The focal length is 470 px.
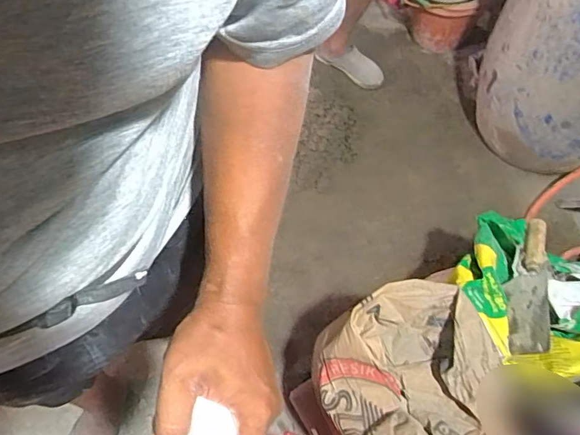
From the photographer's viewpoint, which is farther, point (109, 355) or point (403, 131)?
point (403, 131)

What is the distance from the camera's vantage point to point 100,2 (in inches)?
5.86

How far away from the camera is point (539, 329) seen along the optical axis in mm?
823

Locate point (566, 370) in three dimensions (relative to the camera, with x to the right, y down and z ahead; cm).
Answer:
(44.3, 24.5, 76.4)

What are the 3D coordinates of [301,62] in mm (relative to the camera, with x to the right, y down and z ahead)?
(8, -114, 348)

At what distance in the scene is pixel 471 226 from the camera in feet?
4.34

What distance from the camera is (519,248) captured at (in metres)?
0.93

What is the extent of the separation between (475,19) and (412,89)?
360 mm

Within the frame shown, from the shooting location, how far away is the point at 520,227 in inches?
37.05

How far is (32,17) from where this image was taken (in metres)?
0.14

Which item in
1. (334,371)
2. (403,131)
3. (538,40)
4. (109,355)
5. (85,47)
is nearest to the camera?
(85,47)

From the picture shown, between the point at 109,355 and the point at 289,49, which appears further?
the point at 109,355

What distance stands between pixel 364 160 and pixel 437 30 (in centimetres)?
52.6

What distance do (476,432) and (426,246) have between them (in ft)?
2.06

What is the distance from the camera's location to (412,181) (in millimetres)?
1388

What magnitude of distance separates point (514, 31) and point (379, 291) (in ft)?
2.48

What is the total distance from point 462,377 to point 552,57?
2.462 ft

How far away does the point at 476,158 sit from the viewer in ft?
4.69

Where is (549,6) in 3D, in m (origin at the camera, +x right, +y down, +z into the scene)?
(0.552, -0.449, 1.013)

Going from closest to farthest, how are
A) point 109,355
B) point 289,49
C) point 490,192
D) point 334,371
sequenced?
1. point 289,49
2. point 109,355
3. point 334,371
4. point 490,192

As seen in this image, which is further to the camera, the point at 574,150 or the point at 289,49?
the point at 574,150

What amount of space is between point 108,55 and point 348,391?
738mm

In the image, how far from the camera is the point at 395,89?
5.304 feet
